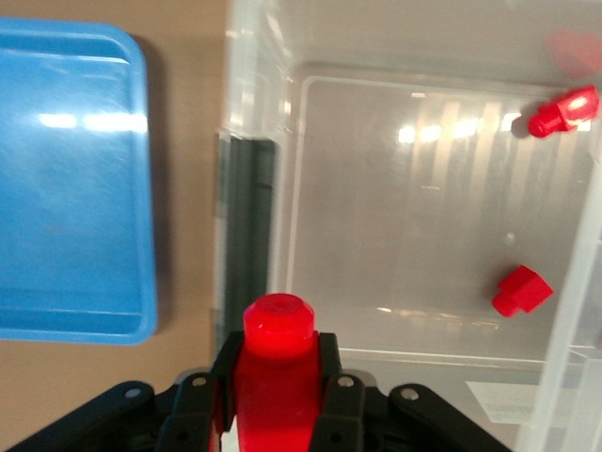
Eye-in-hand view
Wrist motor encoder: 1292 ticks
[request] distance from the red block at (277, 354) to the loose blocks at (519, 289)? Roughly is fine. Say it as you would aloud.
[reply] fourteen inches
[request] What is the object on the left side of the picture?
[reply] It is a shallow blue tray with rounded corners.
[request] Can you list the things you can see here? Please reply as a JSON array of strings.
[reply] ["blue tray", "clear plastic bin", "red plastic pieces", "black gripper", "brown surface"]
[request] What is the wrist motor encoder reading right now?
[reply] The wrist motor encoder reads 1292 ticks.
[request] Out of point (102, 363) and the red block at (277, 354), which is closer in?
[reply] the red block at (277, 354)
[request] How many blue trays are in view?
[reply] There is one blue tray in view.
